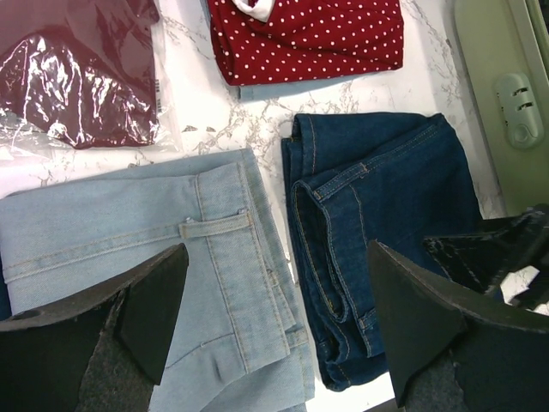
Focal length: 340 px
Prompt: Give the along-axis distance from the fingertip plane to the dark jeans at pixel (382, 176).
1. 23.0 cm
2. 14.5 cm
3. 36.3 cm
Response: 2

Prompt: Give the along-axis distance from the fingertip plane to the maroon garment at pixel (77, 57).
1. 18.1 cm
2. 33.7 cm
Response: 1

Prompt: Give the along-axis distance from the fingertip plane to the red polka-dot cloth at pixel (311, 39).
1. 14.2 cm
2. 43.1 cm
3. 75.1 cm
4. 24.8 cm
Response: 4

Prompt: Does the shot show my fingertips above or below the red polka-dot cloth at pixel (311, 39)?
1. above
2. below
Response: 2

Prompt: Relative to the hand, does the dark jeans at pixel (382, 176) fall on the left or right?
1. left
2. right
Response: 2

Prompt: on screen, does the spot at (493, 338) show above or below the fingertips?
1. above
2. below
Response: 2

